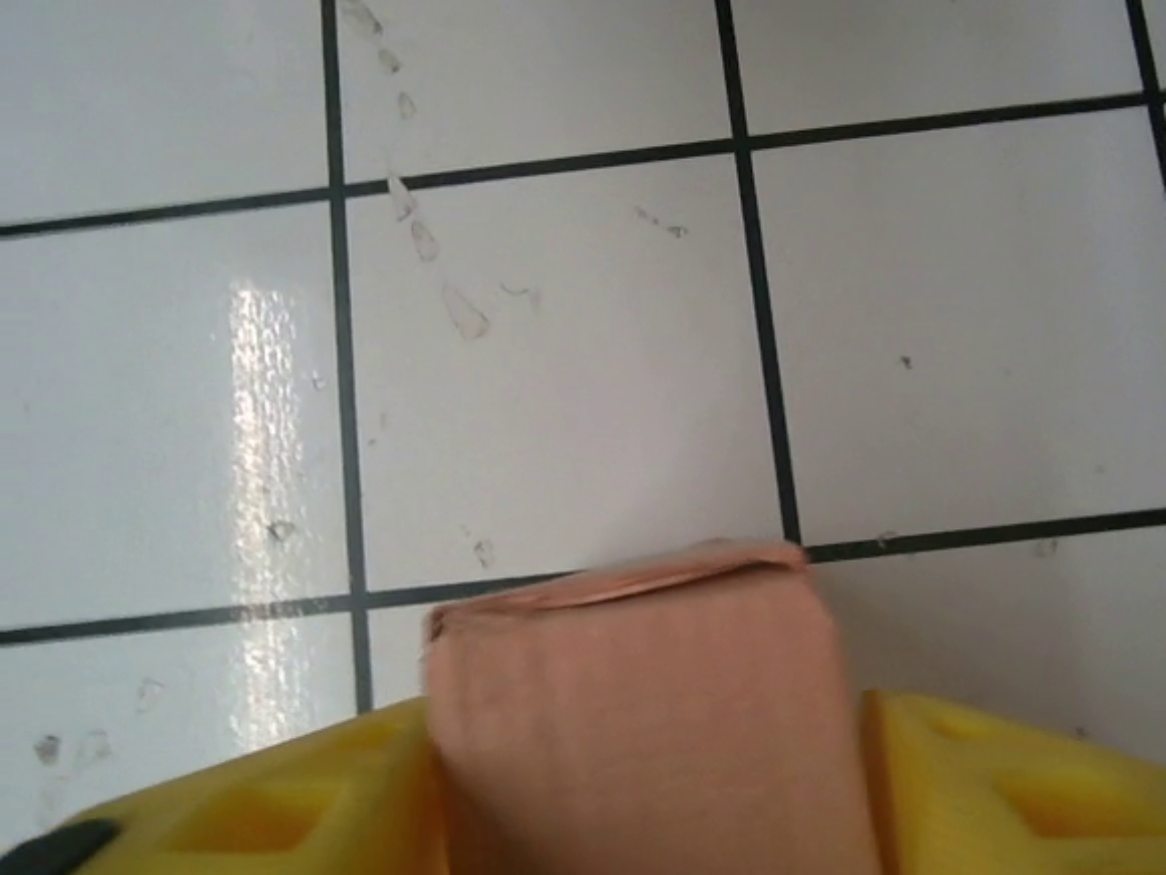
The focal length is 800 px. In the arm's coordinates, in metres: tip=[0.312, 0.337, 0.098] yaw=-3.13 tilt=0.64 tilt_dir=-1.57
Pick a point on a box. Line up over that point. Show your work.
Box: pixel (645, 725)
Spot straight below the gripper: (659, 734)
Offset right in the image ~ -0.001 m
Offset up in the image ~ 0.005 m
Image right, in the arm's axes = (cos(yaw), sin(yaw)) = (cos(-3.13), sin(-3.13)) = (-1.000, -0.012)
Image up, in the arm's axes = (-sin(yaw), cos(yaw)) = (0.012, -1.000)
Move = offset right * image right + offset up * image up = -0.001 * (-1.000, -0.012) + 0.005 * (0.012, -1.000) = (0.001, -0.005) m
Target = tip + move = (0.312, 0.337) + (0.001, -0.005) = (0.313, 0.332) m
Distance to move = sqrt(0.001**2 + (-0.005)**2) = 0.005 m
Already lined up (within 0.02 m)? 0.005 < 0.02, so yes
